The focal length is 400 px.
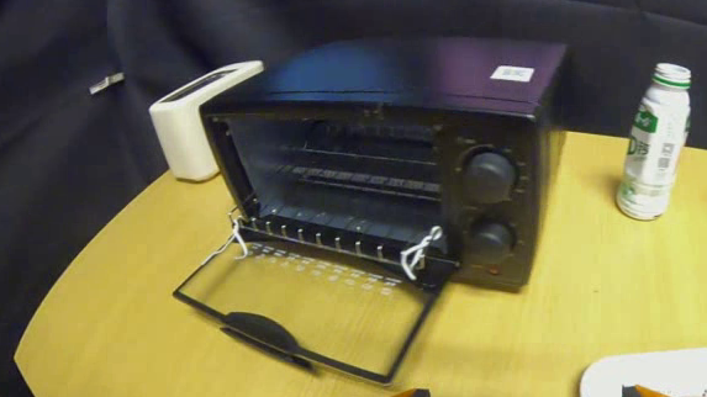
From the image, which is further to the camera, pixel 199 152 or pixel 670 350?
pixel 199 152

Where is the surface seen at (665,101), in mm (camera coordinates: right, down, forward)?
(294, -123, 302)

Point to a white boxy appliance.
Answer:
[193, 121]

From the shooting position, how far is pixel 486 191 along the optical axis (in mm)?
273

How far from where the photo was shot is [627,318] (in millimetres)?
279

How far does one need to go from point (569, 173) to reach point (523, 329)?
0.292m

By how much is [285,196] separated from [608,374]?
0.421 meters

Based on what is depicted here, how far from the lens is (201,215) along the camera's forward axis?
0.594 meters

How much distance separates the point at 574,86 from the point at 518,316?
0.556m

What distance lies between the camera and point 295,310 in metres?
0.389

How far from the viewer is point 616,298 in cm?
30.1

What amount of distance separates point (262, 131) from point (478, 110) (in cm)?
28.1

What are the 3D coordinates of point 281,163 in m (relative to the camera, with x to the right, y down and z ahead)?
(-0.092, -0.049, 0.500)

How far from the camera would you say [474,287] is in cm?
36.4

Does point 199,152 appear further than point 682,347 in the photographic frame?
Yes

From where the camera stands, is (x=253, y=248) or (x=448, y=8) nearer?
(x=253, y=248)

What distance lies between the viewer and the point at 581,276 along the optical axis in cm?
33.7

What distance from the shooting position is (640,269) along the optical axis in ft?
1.044
